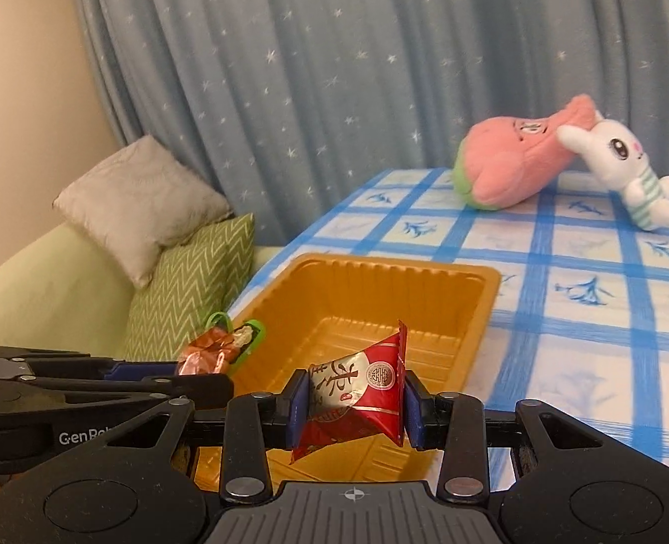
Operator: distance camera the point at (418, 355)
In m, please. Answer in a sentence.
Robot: The camera is 0.329 meters from the point at (418, 355).
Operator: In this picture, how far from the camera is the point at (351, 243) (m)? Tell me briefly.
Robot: Somewhere near 0.542 meters.
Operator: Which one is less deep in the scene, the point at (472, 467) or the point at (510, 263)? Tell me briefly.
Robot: Going with the point at (472, 467).
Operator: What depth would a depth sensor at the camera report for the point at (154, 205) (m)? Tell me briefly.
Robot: 1.005 meters.
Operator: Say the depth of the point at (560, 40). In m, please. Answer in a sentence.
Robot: The camera is 0.459 meters from the point at (560, 40).
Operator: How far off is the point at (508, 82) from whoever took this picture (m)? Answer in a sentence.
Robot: That's 0.652 meters.
